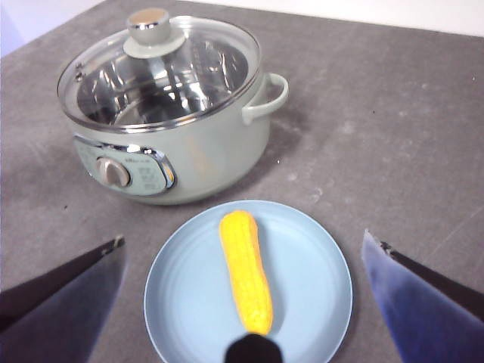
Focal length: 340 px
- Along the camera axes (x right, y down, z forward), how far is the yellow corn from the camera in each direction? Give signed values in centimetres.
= 0.3, 10.2, 31.3
